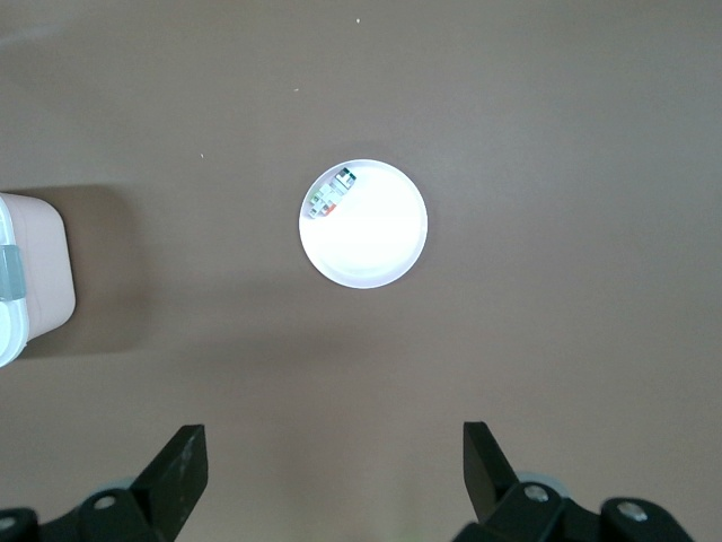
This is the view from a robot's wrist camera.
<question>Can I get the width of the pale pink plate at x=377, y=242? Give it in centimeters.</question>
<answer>18.6 centimeters</answer>
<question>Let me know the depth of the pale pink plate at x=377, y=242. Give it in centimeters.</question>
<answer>64.2 centimeters</answer>
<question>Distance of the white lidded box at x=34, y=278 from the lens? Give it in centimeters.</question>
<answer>55.9 centimeters</answer>
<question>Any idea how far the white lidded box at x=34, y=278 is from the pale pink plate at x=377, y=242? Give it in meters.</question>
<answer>0.456 meters</answer>
